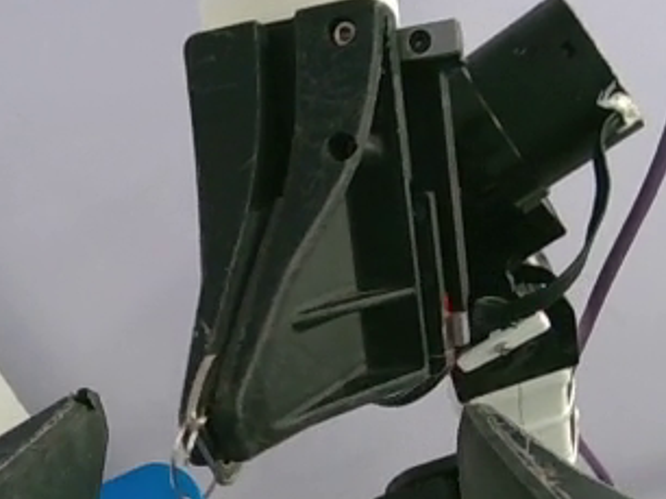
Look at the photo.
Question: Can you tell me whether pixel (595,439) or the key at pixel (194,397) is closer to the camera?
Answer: key at pixel (194,397)

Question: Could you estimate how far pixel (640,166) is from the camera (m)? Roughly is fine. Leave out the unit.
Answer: 0.78

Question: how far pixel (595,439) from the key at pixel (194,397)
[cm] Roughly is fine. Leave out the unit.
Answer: 73

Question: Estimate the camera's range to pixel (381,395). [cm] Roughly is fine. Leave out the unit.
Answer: 22

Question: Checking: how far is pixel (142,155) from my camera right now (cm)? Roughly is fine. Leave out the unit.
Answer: 83

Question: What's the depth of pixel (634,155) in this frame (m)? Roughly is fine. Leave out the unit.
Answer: 0.78

